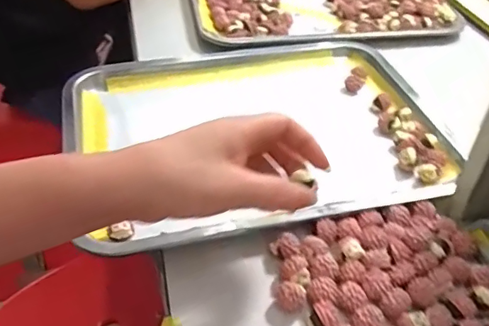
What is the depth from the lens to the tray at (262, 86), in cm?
49.3
